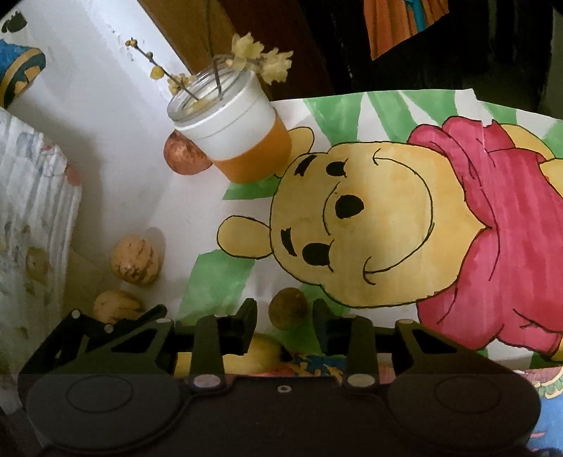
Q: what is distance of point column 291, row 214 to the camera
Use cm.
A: 22.7 centimeters.
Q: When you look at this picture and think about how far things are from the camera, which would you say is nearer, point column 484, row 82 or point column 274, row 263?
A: Point column 274, row 263 is closest.
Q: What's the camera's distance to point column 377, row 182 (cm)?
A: The camera is 20.4 centimeters from point column 377, row 182.
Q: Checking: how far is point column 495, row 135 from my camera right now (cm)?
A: The depth is 16.8 centimeters.
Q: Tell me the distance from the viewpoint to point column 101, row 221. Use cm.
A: Maybe 24.5 centimeters.
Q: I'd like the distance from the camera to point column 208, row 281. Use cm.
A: Around 22.6 centimeters.
